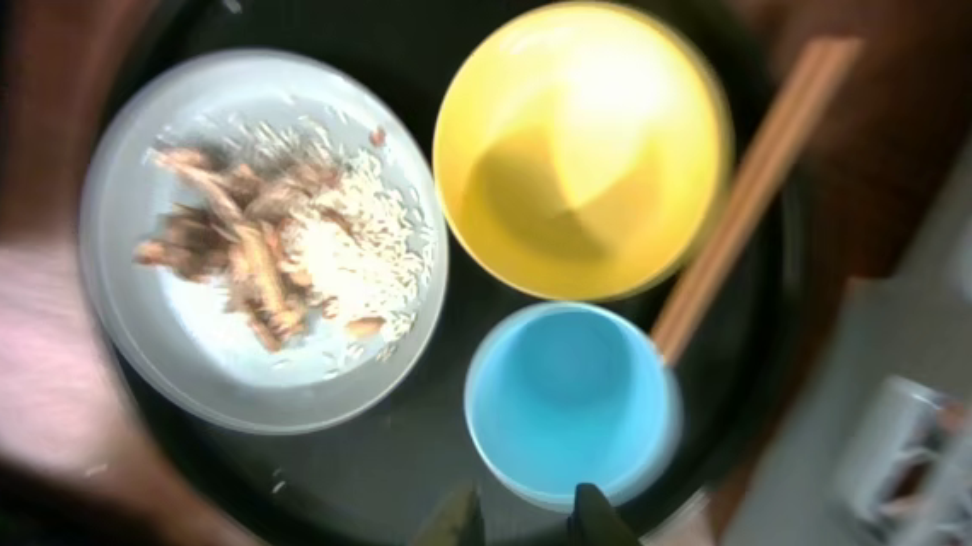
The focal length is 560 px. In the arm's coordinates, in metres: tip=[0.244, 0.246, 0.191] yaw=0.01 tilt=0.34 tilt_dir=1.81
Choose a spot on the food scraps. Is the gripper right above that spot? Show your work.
Food scraps: pixel (273, 248)
Going straight down, the gripper lands at: (554, 337)
Error right in the picture ≈ -0.140 m
Error up in the picture ≈ 0.045 m
Picture right, in the arm's axes = (cos(yaw), sin(yaw)) = (cos(0.01), sin(0.01)) = (1.000, 0.010)
Picture up, in the arm's axes = (-sin(yaw), cos(yaw)) = (-0.010, 1.000)
Move = error right · picture right + error up · picture up = -0.140 · (1.000, 0.010) + 0.045 · (-0.010, 1.000) = (-0.140, 0.044) m
New position = tip + move = (0.244, 0.246) + (-0.140, 0.044) = (0.104, 0.290) m
Distance to move = √((-0.140)² + 0.044²) = 0.147 m
Lined up (within 0.02 m)? 0.147 ≥ 0.02, so no
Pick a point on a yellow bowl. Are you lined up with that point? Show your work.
Yellow bowl: pixel (577, 145)
Going straight down, the gripper lands at: (554, 337)
Error right in the picture ≈ 0.010 m
Error up in the picture ≈ 0.097 m
Picture right, in the arm's axes = (cos(yaw), sin(yaw)) = (cos(0.01), sin(0.01)) = (1.000, 0.010)
Picture up, in the arm's axes = (-sin(yaw), cos(yaw)) = (-0.010, 1.000)
Move = error right · picture right + error up · picture up = 0.010 · (1.000, 0.010) + 0.097 · (-0.010, 1.000) = (0.009, 0.097) m
New position = tip + move = (0.244, 0.246) + (0.009, 0.097) = (0.253, 0.343) m
Distance to move = √(0.009² + 0.097²) = 0.097 m
Lined up (within 0.02 m)? 0.097 ≥ 0.02, so no
